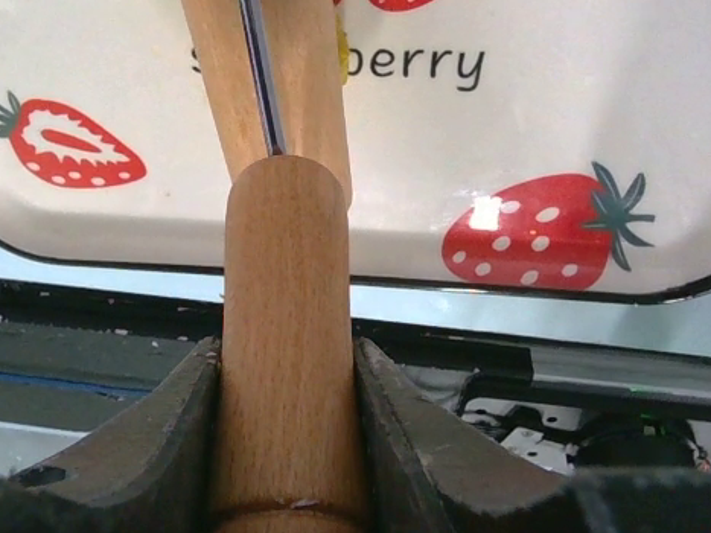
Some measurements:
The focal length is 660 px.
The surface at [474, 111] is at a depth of 10 inches.
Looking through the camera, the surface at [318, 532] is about 4 inches away.
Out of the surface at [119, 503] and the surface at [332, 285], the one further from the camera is the surface at [332, 285].
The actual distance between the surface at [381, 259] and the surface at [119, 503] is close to 10 inches.
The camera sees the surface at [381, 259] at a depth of 12 inches.
